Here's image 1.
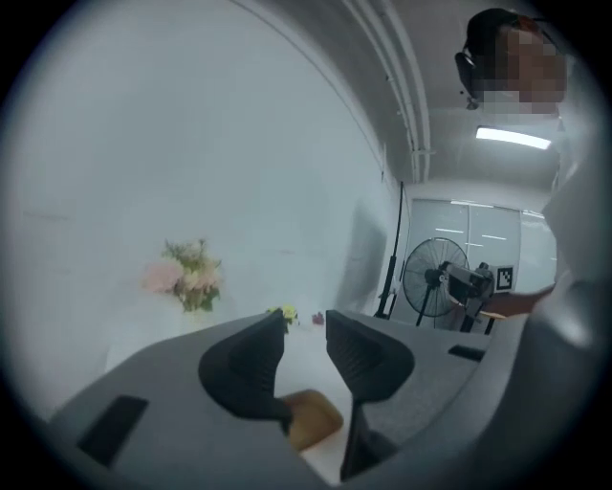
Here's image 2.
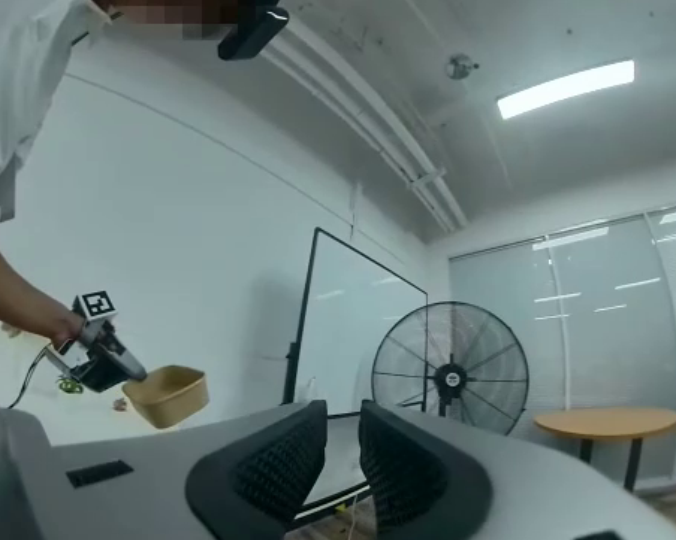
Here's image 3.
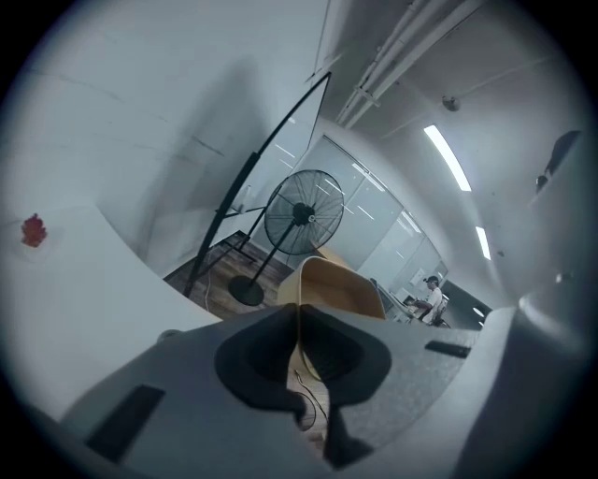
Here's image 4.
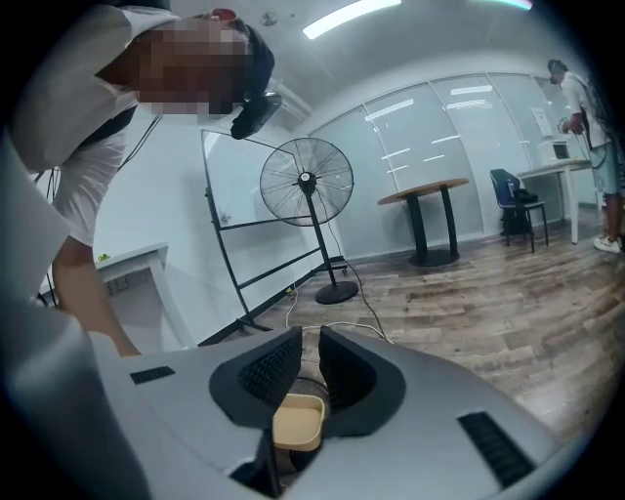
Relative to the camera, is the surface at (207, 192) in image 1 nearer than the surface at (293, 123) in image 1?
yes
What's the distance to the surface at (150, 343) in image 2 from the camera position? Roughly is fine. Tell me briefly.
Around 30 in.
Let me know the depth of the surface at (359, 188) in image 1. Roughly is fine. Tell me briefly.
Maybe 40 in.
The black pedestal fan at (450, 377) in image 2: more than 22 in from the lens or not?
yes
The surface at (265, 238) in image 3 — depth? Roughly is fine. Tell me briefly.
About 103 in.
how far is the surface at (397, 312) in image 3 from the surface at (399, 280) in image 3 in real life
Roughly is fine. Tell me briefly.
Roughly 42 in.
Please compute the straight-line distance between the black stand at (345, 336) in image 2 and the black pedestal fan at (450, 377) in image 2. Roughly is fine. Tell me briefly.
It's about 22 in.
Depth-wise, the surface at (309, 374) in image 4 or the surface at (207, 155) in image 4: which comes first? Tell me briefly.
I'd say the surface at (309, 374) in image 4.
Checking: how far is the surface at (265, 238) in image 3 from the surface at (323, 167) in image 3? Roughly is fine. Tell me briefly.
About 65 in.
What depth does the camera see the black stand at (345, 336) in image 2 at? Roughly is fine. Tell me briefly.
44 in from the camera.
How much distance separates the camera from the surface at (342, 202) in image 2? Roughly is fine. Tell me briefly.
Depth: 71 in.
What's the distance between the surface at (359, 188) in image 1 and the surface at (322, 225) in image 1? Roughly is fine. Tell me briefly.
approx 21 in
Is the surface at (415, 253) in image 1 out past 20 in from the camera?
yes
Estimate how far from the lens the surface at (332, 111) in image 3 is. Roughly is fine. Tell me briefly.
Close to 79 in.
